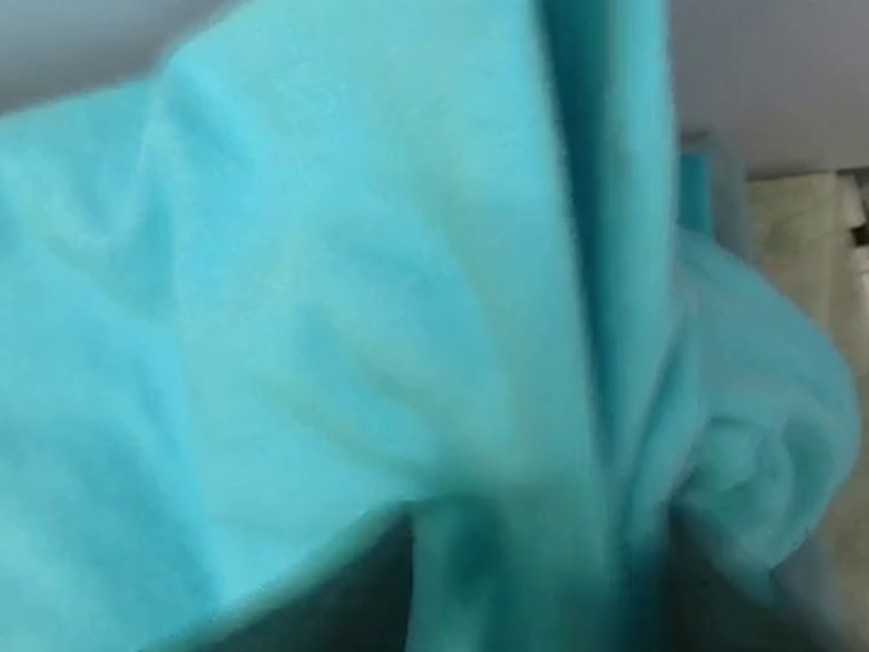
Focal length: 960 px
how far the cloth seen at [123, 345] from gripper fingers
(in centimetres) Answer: Roughly 9.9 cm.
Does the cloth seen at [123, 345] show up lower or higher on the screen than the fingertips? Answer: Higher.
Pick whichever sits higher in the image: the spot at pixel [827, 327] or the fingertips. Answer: The spot at pixel [827, 327].
